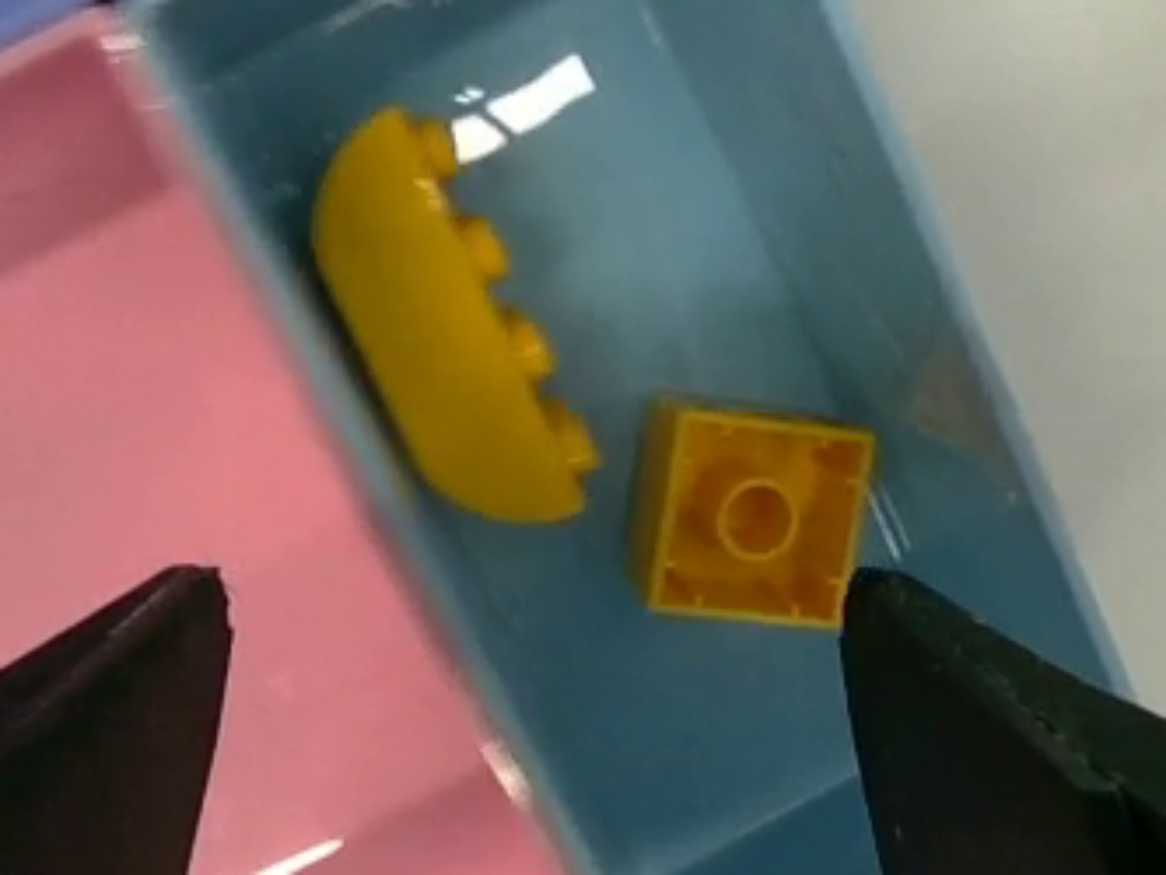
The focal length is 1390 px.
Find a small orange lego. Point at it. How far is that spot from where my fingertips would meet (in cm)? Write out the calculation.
Where the fingertips would meet: pixel (527, 600), depth ~ 14.9 cm
Small orange lego: pixel (744, 498), depth ~ 21.6 cm
Ahead = object depth - fingertip depth = 21.6 - 14.9 = 6.7 cm
Right of the fingertips ~ 3.4 cm
Down from the fingertips ~ -0.7 cm
Total distance = sqrt(ahead**2 + right**2 + down**2) = sqrt(6.7**2 + 3.4**2 + (-0.7)**2) = 7.5 cm
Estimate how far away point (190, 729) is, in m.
0.14
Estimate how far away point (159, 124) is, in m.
0.15
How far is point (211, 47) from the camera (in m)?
0.18
